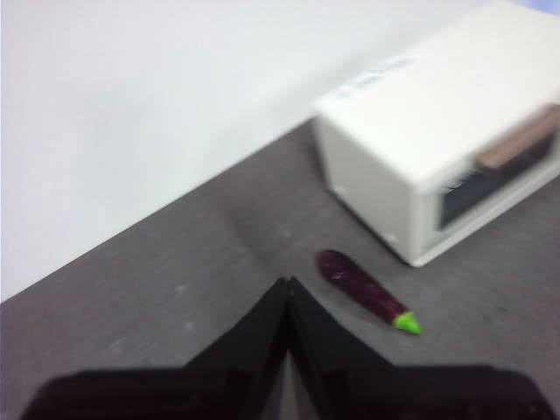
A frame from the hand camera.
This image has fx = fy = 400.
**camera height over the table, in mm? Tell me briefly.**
It's 526 mm up.

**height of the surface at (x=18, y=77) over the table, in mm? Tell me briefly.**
It's 323 mm up.

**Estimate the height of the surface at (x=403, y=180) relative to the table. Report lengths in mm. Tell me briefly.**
It's 192 mm up.

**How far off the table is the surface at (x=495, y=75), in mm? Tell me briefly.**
Its height is 207 mm.

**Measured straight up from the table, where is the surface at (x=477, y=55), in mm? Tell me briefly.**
It's 208 mm up.

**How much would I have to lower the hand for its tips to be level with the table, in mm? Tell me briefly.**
The drop is 416 mm.

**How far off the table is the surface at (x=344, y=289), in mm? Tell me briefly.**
Its height is 18 mm.

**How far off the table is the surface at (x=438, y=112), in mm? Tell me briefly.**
It's 206 mm up.

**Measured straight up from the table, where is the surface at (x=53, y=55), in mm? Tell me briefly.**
Its height is 328 mm.

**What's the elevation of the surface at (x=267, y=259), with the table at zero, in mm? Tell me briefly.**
Its height is 0 mm.

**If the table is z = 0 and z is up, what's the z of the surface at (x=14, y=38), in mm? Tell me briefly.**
Its height is 367 mm.

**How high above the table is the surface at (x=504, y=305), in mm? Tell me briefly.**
Its height is 0 mm.

